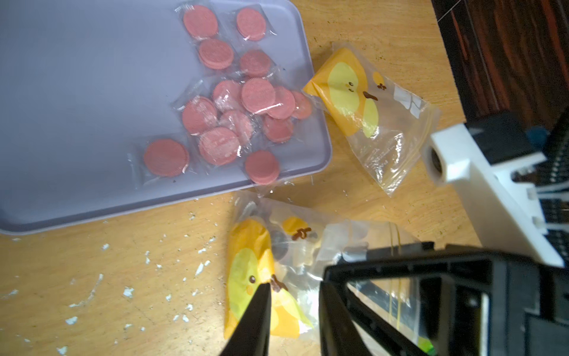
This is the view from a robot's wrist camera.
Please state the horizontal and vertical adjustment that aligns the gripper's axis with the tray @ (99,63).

Left by 223mm / up by 97mm

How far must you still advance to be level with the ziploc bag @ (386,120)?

227mm

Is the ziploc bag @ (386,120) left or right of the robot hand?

Right

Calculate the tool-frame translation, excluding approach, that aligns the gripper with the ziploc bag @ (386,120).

Right by 135mm / up by 31mm

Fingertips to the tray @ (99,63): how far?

316mm

